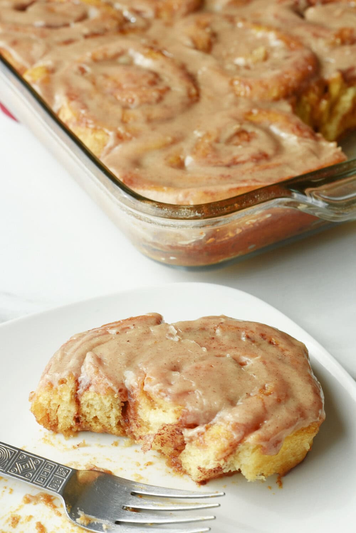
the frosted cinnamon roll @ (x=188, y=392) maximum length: 9 cm
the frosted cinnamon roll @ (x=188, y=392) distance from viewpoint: 30 cm
